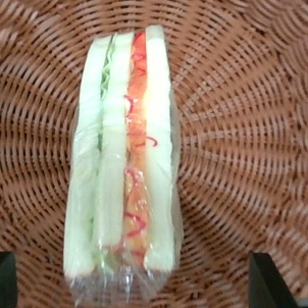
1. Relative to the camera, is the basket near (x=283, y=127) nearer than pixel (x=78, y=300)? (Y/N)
N.
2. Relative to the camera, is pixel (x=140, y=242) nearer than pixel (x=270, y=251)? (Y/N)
Y.
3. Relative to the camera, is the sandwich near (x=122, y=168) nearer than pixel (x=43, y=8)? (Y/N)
Y.
